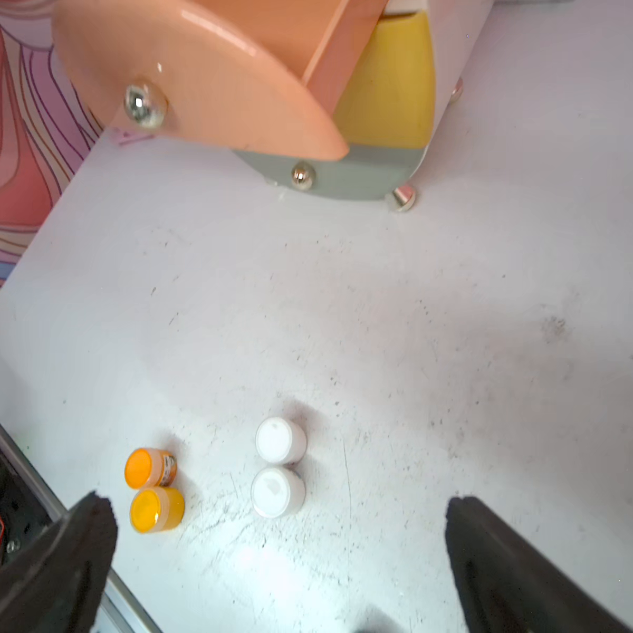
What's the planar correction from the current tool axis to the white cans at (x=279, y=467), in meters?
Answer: left by 0.007 m, down by 0.138 m
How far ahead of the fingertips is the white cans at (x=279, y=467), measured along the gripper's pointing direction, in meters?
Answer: 0.139 m
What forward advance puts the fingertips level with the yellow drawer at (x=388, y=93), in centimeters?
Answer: 19.4 cm
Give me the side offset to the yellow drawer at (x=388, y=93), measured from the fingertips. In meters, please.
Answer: right by 0.062 m
